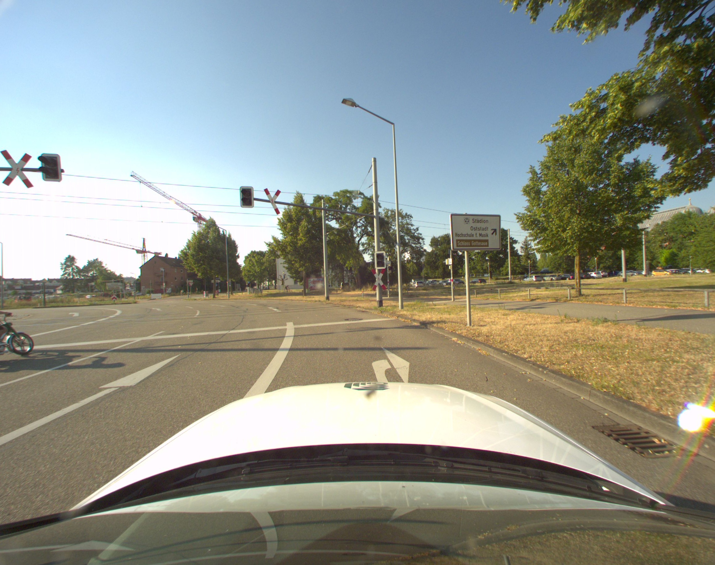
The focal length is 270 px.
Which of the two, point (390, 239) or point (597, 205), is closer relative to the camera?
point (597, 205)

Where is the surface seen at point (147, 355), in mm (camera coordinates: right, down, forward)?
(-4935, 1694, 6145)

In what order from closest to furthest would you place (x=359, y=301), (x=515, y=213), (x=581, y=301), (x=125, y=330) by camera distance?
(x=125, y=330) → (x=581, y=301) → (x=515, y=213) → (x=359, y=301)

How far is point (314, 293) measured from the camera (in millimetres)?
40612

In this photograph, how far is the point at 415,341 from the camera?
6.69m

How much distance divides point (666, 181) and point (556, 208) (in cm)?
1069

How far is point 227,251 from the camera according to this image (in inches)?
1663

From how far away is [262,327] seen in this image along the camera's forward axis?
9716mm

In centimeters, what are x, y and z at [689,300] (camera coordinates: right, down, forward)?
(1299, 77, 1062)

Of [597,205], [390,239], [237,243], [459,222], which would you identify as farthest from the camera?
[237,243]

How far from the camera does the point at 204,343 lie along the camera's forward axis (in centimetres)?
732

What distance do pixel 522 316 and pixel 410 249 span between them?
3330cm

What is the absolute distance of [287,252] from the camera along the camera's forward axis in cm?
2889

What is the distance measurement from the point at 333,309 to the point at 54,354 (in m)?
11.0

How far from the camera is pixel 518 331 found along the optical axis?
23.3 ft

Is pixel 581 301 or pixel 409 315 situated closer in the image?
pixel 409 315

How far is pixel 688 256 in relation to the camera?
116ft

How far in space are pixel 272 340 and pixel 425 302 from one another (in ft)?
40.3

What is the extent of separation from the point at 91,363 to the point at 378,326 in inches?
283

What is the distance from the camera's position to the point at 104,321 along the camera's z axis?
1335 cm

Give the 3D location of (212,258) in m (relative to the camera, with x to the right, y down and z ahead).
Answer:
(-21.21, -3.18, 37.82)

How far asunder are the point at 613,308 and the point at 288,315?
1383 cm
